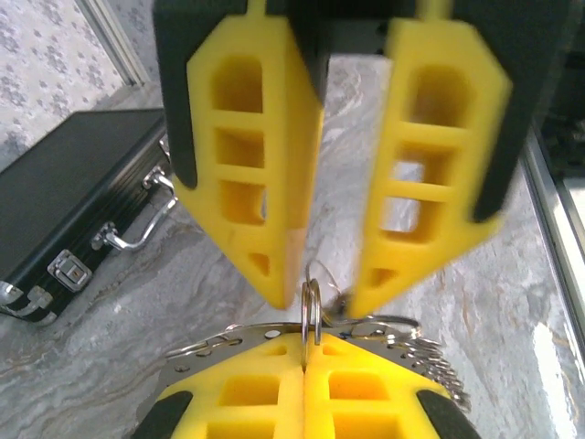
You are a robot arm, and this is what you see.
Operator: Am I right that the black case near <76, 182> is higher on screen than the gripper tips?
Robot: Yes
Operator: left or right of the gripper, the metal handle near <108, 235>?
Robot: Left
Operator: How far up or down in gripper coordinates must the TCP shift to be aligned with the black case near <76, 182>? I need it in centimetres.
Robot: Down 6.2 cm
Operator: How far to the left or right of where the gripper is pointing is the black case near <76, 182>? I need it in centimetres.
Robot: Left 25.3 cm
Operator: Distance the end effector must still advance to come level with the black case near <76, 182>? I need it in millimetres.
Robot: 307 mm
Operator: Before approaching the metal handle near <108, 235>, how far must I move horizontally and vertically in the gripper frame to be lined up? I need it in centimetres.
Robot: Left 20.5 cm, down 10.6 cm
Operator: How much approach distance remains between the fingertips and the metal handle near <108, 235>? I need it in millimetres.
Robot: 264 mm
